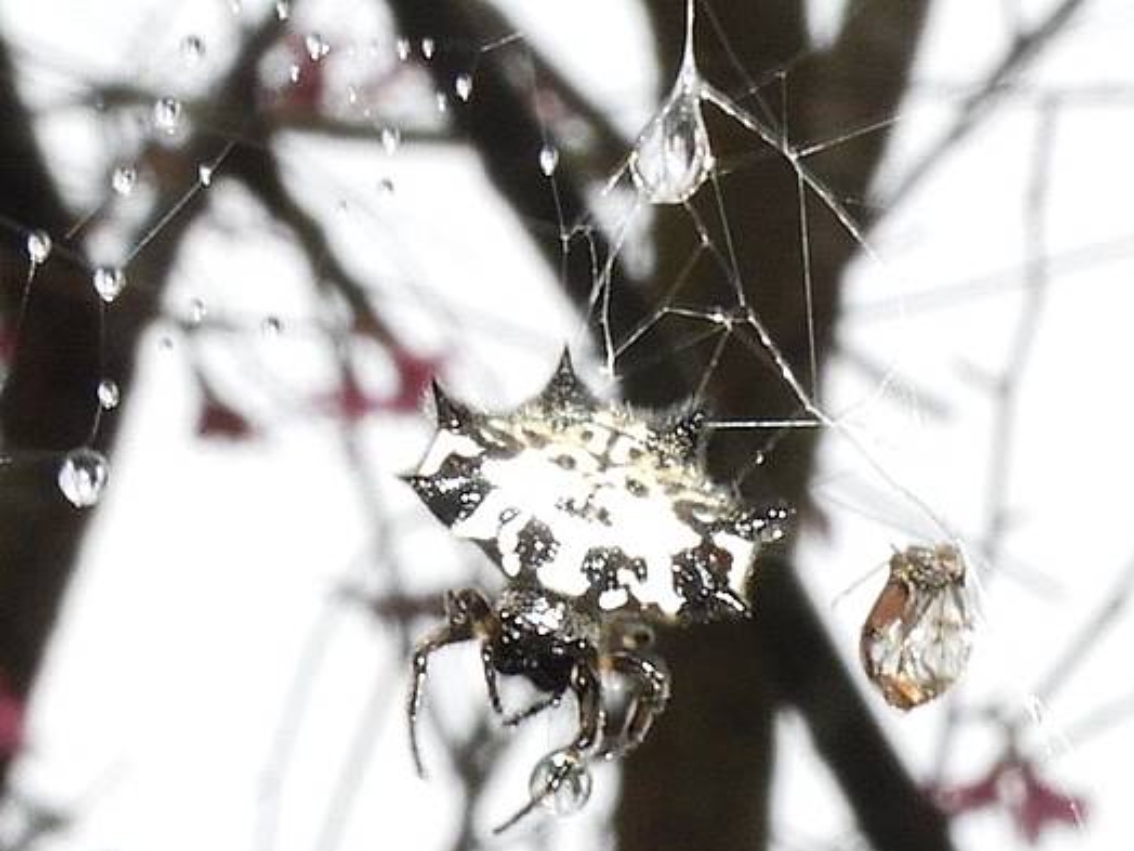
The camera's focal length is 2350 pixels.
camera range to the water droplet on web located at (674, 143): 6.5cm.
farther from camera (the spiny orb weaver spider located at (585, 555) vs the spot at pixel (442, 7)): The spot at pixel (442, 7).
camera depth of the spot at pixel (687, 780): 7.5cm.
